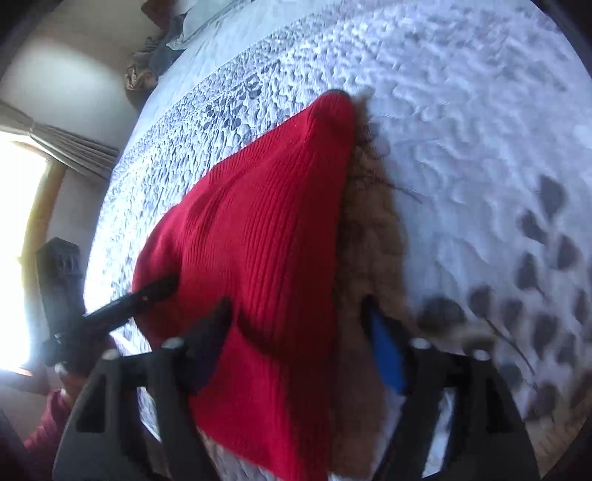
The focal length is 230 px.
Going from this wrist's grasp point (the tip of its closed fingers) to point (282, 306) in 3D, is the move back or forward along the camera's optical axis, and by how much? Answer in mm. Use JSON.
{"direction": "back", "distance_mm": 26}

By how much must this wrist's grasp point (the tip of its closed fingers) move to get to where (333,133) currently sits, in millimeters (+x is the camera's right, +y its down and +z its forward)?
(23, -111, 11)

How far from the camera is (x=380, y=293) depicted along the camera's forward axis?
0.118 metres

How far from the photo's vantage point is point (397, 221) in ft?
0.402

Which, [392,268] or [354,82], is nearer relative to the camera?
[392,268]

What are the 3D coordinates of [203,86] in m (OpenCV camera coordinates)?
(-0.242, -0.406, 0.447)

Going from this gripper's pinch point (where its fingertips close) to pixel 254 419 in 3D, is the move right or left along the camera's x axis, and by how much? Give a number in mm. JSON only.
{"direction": "left", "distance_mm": 28}

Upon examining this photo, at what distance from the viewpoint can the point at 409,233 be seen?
117 mm

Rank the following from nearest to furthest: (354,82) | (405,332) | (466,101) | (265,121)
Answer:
(405,332)
(466,101)
(354,82)
(265,121)

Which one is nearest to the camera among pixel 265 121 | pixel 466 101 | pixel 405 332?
pixel 405 332

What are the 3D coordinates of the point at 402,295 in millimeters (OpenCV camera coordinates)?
(56, 28, 110)

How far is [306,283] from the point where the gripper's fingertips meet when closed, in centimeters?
2.7

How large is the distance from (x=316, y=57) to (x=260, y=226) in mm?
265

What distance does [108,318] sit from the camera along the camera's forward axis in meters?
0.127

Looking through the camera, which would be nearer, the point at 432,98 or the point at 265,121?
the point at 432,98

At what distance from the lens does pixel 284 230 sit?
0.362 feet

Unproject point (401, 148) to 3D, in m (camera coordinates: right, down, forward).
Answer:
(0.070, -0.063, 0.131)

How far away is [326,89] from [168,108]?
0.645m

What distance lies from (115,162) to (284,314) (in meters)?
1.618

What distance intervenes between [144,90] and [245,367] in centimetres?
211.7

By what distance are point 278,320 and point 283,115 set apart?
222 millimetres

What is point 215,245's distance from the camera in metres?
0.161

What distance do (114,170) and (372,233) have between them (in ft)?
3.862

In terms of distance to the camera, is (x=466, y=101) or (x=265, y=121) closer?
(x=466, y=101)

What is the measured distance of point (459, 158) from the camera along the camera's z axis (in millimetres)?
106

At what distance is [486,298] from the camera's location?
0.084 metres

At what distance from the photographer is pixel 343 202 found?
14.7cm
